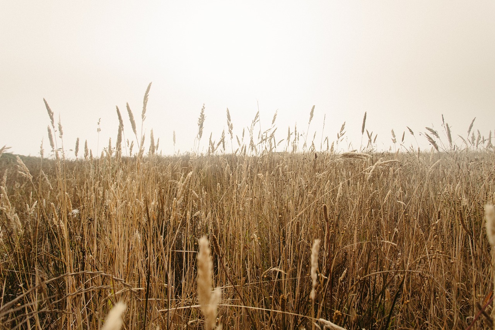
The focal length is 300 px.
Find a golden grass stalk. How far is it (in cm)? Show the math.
Location: (314, 268)
Endpoints: (313, 303), (316, 238)
Size in pixels = sqrt((316 - 313)^2 + (303 - 238)^2) = 65 px
True size: about 9.0 cm
Distance from the camera = focal length * true size / size in pixels = 300 * 9.0 / 65 = 41.5 cm
